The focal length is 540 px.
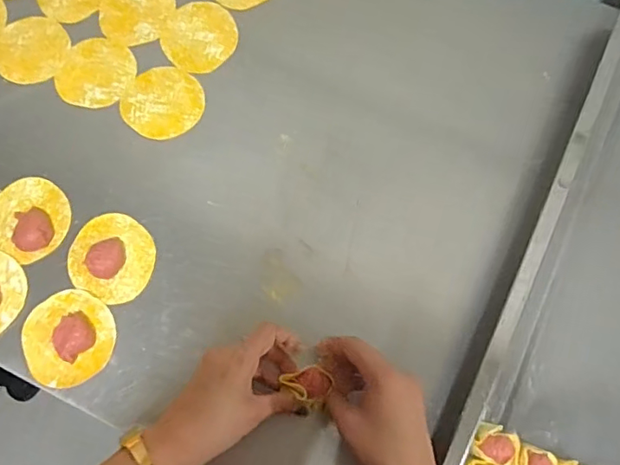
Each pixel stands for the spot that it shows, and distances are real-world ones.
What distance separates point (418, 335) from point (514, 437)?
0.357ft

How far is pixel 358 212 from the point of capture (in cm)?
54.2

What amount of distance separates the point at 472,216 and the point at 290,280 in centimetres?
18.8

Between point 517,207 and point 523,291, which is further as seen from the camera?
point 517,207

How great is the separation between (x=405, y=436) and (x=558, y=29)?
1.592 ft

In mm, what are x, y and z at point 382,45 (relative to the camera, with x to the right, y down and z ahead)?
(76, -203, 607)

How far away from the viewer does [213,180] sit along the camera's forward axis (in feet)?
1.719

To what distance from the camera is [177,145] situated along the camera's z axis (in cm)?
53.1

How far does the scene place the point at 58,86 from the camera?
1.766 feet

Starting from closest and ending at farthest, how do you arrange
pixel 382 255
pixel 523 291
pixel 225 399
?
pixel 225 399 < pixel 523 291 < pixel 382 255

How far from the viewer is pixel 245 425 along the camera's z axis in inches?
16.65

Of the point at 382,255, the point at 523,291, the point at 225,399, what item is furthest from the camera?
the point at 382,255

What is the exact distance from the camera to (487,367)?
45.4cm

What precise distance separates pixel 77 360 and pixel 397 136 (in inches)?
15.12

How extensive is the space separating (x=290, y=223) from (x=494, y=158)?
0.223 meters

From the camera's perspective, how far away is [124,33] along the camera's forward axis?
22.11 inches

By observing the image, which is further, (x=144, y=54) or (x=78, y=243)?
(x=144, y=54)

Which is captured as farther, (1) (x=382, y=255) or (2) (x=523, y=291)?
(1) (x=382, y=255)

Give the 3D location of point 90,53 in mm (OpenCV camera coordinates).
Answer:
(-234, -191, 555)

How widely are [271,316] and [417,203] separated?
0.604 feet

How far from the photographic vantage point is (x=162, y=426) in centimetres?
39.7

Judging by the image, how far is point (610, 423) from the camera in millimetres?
504

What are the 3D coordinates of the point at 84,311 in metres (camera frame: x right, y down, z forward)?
(-0.208, 0.073, 0.478)
